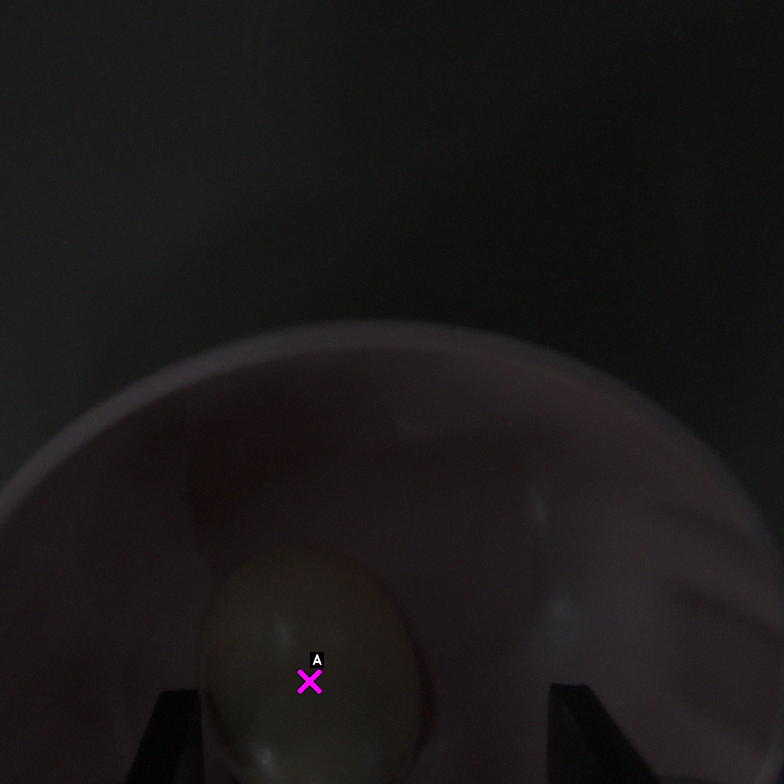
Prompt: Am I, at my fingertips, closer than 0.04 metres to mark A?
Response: Yes.

